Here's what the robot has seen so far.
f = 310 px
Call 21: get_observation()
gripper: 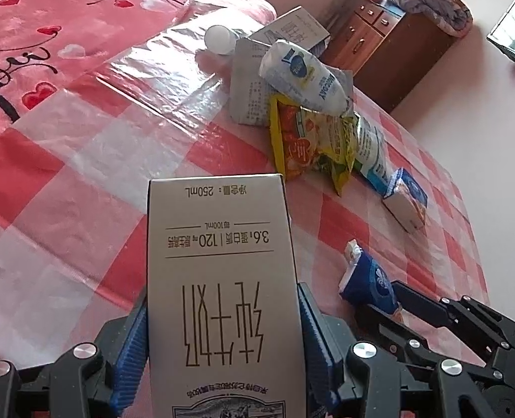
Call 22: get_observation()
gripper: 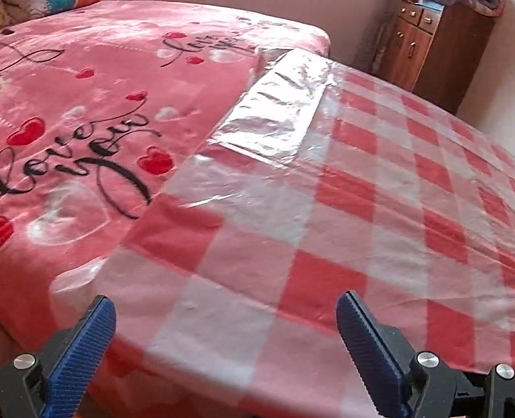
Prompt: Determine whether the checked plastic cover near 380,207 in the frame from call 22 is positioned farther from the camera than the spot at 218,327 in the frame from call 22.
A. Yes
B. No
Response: A

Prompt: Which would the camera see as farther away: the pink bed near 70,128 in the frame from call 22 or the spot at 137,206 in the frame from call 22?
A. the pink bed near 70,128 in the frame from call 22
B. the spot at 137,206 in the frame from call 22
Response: A

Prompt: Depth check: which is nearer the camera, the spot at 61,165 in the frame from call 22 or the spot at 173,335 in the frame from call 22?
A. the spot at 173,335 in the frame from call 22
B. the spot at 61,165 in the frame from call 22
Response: A

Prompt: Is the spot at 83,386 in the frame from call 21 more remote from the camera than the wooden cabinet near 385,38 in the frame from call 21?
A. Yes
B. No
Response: B

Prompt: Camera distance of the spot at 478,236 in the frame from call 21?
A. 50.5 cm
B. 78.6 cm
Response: B

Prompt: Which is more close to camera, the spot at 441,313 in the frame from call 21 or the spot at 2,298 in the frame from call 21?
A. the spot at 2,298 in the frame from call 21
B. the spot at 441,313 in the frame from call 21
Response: A

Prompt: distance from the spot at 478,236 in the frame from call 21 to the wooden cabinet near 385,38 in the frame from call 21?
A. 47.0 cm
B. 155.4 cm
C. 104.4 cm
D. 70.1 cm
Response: C

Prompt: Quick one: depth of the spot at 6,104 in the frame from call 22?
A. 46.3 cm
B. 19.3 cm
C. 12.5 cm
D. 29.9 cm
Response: A

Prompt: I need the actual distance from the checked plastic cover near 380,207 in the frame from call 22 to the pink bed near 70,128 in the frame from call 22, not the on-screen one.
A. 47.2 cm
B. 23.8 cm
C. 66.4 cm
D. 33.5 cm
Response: A

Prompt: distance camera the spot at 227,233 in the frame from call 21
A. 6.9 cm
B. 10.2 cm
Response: B

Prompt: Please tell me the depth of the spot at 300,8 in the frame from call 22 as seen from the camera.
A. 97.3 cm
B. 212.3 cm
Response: B

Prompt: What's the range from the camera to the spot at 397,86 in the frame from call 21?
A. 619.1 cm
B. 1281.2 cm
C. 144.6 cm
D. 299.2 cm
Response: C

